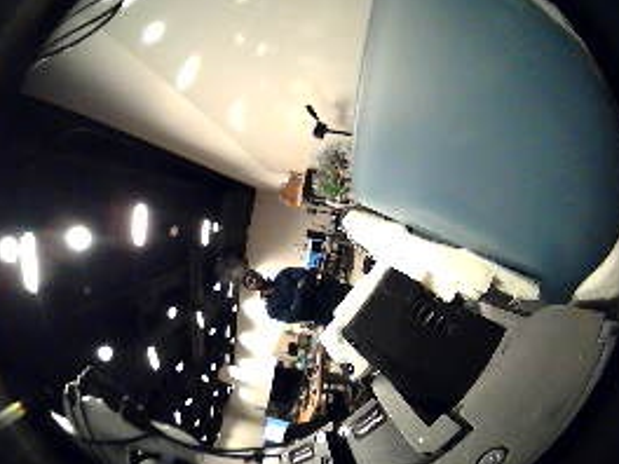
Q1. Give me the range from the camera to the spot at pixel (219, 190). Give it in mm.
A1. 4737 mm

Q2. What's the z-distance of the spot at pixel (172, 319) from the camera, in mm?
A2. 3337 mm

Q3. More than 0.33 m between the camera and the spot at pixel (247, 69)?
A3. Yes

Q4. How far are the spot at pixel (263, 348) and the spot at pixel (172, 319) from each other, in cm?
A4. 391.7 cm

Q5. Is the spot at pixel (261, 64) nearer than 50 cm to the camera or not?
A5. No

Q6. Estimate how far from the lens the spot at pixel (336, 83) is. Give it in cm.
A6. 66.1 cm

